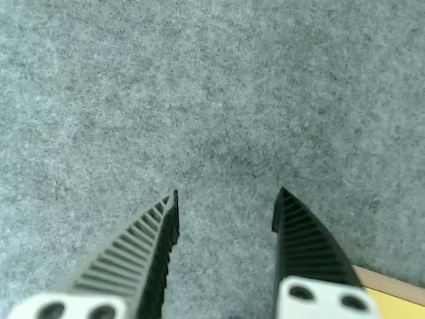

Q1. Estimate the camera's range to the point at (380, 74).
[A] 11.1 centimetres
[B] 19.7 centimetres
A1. [B]

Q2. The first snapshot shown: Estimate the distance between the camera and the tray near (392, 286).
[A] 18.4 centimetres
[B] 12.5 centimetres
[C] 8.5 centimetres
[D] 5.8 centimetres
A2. [A]

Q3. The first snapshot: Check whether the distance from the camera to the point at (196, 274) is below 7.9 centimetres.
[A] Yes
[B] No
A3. [B]

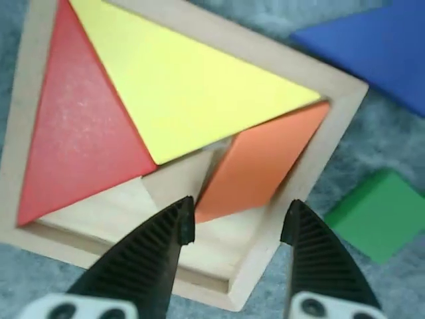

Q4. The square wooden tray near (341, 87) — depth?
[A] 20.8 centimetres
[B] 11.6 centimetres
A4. [B]

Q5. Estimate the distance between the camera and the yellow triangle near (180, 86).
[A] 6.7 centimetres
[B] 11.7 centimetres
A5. [B]

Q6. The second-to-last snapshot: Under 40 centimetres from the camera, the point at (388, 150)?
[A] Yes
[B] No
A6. [A]

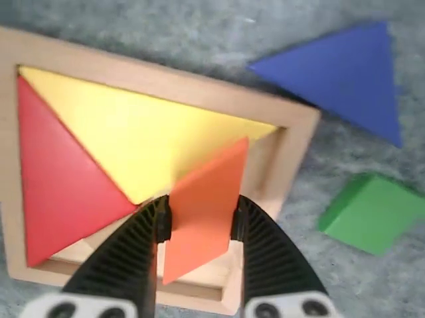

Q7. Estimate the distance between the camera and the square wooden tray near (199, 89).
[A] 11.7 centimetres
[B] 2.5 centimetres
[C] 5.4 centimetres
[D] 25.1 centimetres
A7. [A]

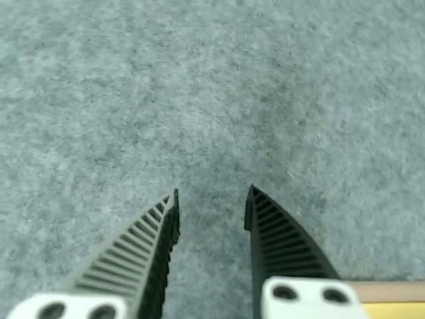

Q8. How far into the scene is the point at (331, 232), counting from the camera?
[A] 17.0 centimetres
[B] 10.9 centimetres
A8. [A]

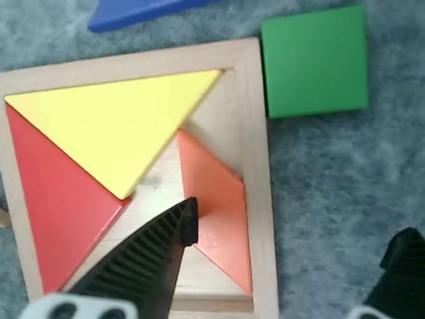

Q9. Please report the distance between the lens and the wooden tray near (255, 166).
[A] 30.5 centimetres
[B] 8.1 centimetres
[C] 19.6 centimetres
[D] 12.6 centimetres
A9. [D]

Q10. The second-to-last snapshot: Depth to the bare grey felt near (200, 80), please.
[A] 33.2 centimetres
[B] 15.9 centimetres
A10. [B]

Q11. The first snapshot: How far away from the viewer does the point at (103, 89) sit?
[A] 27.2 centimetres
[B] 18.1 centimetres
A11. [B]

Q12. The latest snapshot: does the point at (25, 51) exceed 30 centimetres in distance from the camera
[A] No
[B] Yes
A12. [A]

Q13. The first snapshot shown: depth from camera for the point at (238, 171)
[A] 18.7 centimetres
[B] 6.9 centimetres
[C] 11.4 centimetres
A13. [A]

